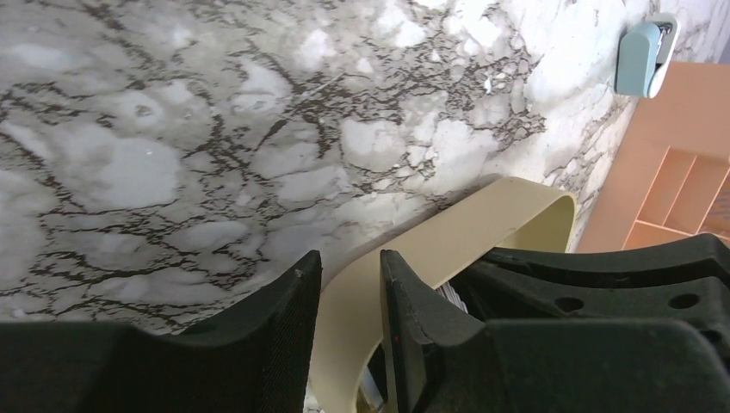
- How far apart, point to point, are the spot at (165, 46) and the spot at (463, 65)?
a) 7.4 centimeters
b) 13.4 centimeters
c) 24.3 centimeters
d) 4.0 centimeters
- b) 13.4 centimeters
- The spot at (238, 26): less than 21 centimeters from camera?
a) No
b) Yes
- b) Yes
- Does the spot at (463, 65) sit beyond the 8.4 centimeters mark from the camera?
a) No
b) Yes
- b) Yes
- The spot at (144, 33) — depth?
a) 13.9 centimeters
b) 9.5 centimeters
c) 30.1 centimeters
d) 20.5 centimeters
- b) 9.5 centimeters
- Please tell me the depth of the spot at (165, 46) as seen from the camera.
a) 9.9 centimeters
b) 5.4 centimeters
- a) 9.9 centimeters
- How far back from the lens is the spot at (583, 234)?
a) 20.2 centimeters
b) 43.0 centimeters
- b) 43.0 centimeters
- How far is the spot at (144, 33) from the spot at (173, 56)? I need it in cm.
- 0.8 centimeters
